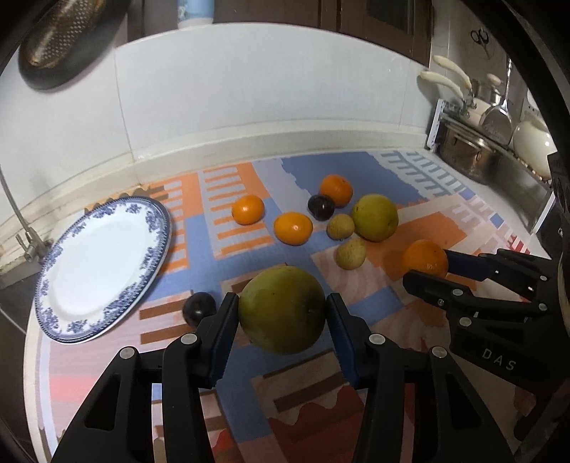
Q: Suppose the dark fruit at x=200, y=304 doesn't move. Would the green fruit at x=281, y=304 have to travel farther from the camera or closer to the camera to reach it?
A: Farther.
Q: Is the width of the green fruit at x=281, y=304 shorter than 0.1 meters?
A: Yes.
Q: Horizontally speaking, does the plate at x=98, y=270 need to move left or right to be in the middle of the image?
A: Right.
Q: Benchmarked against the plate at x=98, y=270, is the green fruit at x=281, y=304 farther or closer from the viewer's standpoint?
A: Closer.
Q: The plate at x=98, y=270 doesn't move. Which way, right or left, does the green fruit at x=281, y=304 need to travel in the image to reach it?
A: Left.
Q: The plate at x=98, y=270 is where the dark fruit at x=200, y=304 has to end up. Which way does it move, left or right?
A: Left.
